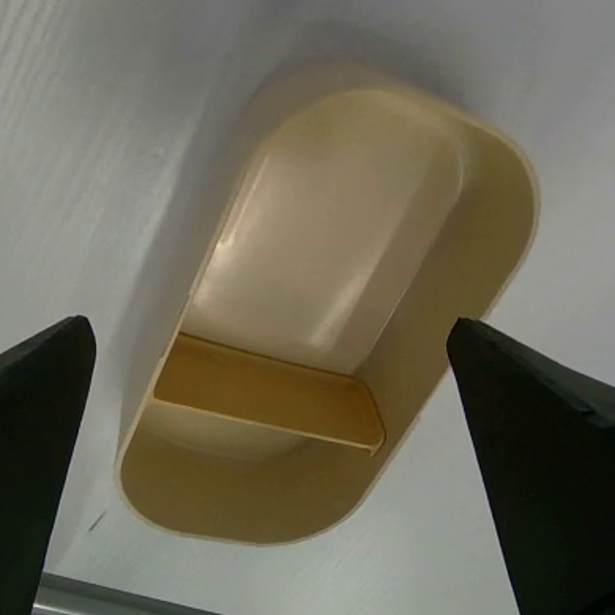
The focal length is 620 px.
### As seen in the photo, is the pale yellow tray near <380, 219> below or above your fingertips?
Above

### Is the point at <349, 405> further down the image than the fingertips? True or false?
True

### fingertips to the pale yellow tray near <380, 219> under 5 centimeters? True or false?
False

